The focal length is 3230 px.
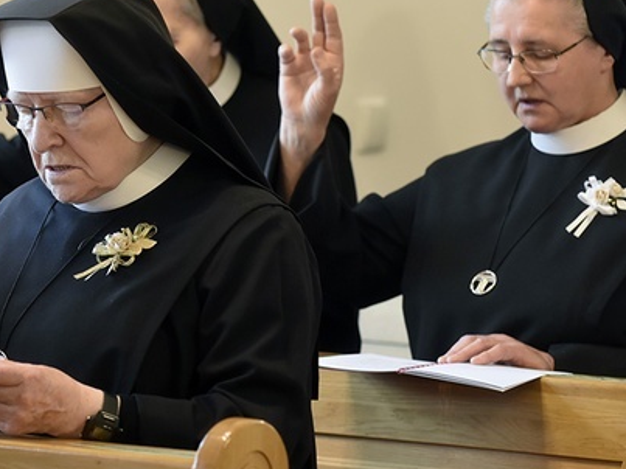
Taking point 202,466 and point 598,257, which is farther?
point 598,257

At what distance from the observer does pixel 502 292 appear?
694 centimetres

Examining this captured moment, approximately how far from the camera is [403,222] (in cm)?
751

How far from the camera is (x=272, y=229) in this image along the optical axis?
17.8 feet

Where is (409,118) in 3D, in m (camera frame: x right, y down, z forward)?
(0.31, -0.38, 10.57)

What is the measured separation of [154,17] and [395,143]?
5049 millimetres

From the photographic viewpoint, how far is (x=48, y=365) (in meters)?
5.46

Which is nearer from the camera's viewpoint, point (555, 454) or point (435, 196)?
point (555, 454)

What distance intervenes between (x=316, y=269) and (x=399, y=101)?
5011mm

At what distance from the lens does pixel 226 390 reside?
16.9 feet

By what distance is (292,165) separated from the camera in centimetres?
748

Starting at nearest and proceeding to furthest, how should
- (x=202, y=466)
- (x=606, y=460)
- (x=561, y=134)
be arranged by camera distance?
(x=202, y=466) < (x=606, y=460) < (x=561, y=134)

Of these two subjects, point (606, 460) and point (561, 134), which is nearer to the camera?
point (606, 460)

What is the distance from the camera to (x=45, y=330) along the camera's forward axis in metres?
5.52

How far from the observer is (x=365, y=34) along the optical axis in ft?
34.6

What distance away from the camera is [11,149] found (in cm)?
972

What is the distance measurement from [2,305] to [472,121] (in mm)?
4930

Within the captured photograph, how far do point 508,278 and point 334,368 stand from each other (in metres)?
0.87

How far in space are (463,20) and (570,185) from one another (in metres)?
3.34

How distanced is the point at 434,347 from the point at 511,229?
0.32 meters

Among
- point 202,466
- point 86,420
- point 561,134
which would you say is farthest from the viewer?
point 561,134

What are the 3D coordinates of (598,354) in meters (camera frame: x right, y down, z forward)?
(0.58, 0.24, 6.53)

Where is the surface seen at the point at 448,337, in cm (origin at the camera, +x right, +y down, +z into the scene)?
(29, 22, 703)
